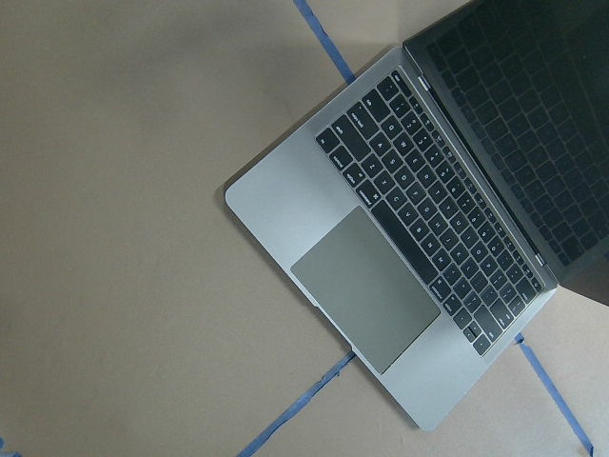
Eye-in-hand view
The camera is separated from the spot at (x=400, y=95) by 402 mm.
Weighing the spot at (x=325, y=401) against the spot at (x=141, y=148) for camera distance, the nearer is the spot at (x=141, y=148).
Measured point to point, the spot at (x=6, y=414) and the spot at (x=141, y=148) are 220 mm apart.
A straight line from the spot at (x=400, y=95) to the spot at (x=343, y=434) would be 316 mm long.
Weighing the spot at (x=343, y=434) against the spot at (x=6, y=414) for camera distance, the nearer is the spot at (x=6, y=414).
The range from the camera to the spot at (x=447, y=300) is 431 mm.
